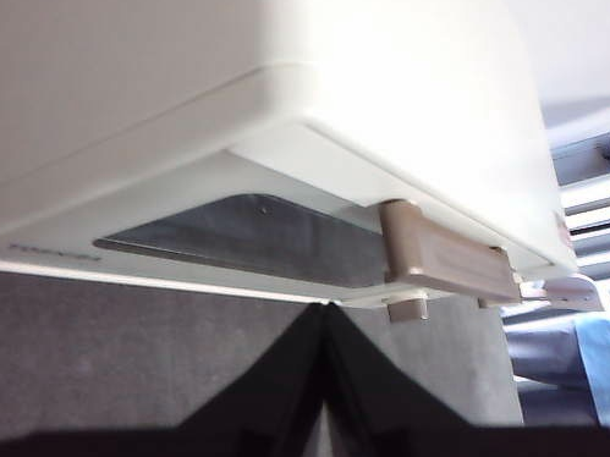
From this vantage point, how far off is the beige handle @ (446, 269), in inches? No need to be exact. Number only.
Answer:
8
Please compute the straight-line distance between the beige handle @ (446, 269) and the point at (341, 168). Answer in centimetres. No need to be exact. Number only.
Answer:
7
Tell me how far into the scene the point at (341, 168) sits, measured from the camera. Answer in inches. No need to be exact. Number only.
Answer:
6
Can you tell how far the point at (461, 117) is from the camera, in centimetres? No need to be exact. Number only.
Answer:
22
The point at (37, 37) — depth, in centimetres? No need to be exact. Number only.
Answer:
17
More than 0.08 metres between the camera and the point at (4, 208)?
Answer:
yes
